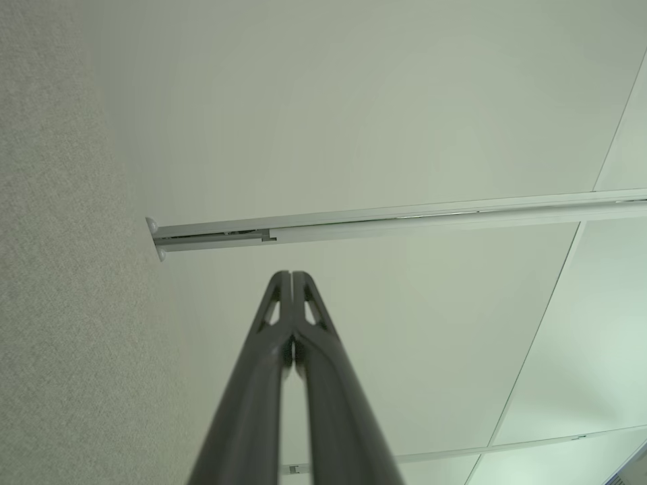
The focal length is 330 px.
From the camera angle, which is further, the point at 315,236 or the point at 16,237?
the point at 315,236

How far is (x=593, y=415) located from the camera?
1.293 meters

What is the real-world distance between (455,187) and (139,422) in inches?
29.46

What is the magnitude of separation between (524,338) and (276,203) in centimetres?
87.8

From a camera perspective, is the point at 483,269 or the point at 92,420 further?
the point at 483,269

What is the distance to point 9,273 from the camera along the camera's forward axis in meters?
0.167

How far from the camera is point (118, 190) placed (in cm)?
32.1

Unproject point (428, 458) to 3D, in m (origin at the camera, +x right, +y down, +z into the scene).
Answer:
(0.422, 0.865, 1.298)

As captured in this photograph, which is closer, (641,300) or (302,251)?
(302,251)

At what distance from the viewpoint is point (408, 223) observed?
31.98 inches

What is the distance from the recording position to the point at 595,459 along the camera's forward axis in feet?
4.794

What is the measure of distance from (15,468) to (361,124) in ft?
2.264

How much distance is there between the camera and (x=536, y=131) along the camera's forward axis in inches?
29.46

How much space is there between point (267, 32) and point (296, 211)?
34.8cm

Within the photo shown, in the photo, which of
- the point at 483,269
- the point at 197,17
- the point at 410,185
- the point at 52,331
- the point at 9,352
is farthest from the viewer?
the point at 483,269

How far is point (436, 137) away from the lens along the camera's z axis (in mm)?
725

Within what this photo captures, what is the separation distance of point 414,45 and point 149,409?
71.4 centimetres

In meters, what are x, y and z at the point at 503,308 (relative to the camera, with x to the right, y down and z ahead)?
(0.516, 0.192, 0.977)

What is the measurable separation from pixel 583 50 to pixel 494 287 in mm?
568

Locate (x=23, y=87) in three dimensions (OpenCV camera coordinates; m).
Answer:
(-0.196, -0.102, 0.198)

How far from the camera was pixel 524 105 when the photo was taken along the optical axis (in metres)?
0.718

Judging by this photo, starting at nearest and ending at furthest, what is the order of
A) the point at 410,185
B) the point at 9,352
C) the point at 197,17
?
the point at 9,352 → the point at 197,17 → the point at 410,185

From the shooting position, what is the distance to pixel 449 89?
68.2 cm
